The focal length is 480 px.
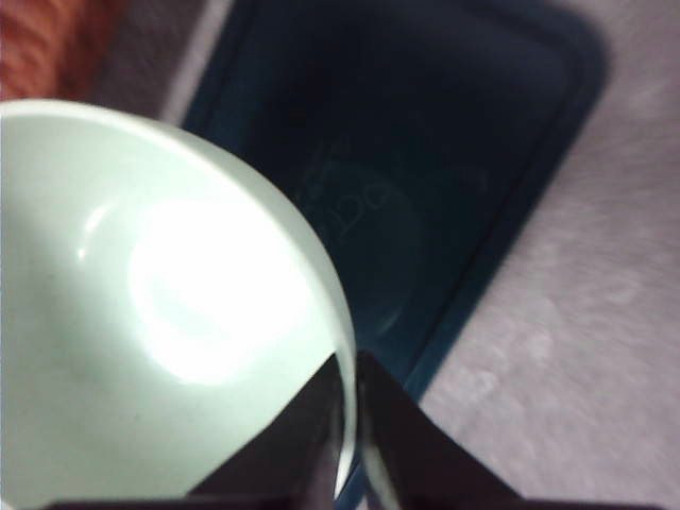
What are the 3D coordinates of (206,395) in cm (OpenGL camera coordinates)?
(-4.9, -4.9, -16.6)

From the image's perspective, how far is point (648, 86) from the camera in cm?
18.6

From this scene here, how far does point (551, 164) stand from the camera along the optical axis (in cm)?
19.4

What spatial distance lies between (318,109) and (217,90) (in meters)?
0.047

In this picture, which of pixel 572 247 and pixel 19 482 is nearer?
pixel 19 482

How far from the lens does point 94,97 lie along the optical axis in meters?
0.229

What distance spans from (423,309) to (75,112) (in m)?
0.152

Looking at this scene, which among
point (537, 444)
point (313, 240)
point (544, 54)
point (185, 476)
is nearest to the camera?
point (313, 240)

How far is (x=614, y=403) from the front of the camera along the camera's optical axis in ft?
0.673

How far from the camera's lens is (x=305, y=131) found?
8.26 inches

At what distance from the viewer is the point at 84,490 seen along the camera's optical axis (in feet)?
0.467

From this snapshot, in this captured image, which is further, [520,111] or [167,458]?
[520,111]

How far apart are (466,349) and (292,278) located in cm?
10.2

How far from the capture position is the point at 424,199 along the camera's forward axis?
205 millimetres

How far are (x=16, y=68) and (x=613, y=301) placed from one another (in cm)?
25.0

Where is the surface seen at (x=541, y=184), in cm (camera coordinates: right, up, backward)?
(7.8, 2.8, -19.6)

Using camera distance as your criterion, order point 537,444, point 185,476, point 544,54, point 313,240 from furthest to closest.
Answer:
1. point 537,444
2. point 544,54
3. point 185,476
4. point 313,240

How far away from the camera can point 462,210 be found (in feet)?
0.663

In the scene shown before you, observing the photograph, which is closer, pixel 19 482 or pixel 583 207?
pixel 19 482

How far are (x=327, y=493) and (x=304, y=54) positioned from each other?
175 millimetres

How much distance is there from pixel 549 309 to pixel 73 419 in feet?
0.599

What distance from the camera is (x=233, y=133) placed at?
21.6 centimetres

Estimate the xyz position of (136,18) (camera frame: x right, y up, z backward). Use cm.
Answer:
(-9.7, 10.8, -22.1)
